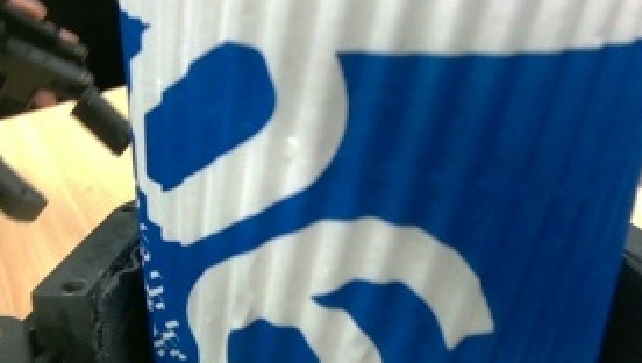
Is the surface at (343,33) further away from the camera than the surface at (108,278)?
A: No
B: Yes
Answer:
A
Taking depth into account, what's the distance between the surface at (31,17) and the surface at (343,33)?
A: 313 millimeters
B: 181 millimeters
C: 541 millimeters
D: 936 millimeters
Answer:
A
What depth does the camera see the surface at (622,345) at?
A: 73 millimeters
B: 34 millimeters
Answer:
A
